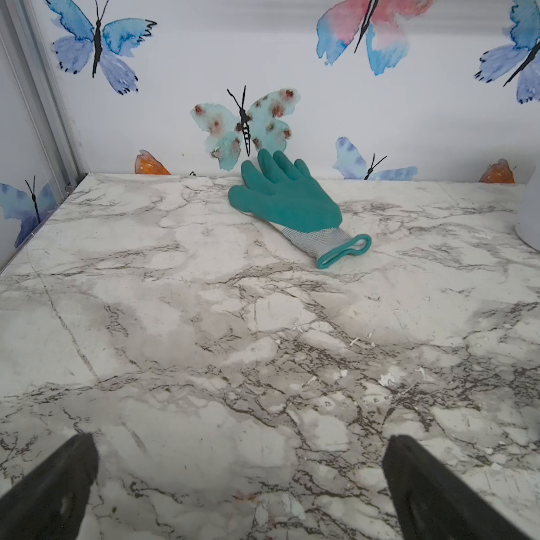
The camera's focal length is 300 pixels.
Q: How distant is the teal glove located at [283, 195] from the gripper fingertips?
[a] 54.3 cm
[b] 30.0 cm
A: [b]
